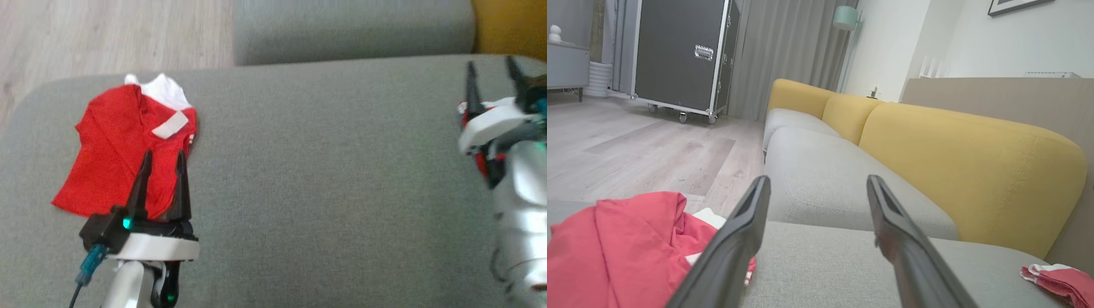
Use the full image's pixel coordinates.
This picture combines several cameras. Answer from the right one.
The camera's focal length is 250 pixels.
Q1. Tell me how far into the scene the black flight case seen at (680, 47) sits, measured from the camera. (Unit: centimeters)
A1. 219.5 cm

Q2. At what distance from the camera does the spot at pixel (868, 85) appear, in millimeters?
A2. 2596 mm

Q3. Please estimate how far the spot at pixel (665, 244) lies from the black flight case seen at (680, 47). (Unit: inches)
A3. 97.1 in

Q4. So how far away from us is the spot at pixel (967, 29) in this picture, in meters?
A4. 1.770 m

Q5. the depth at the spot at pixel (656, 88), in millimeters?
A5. 2243 mm

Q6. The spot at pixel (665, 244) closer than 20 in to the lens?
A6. yes

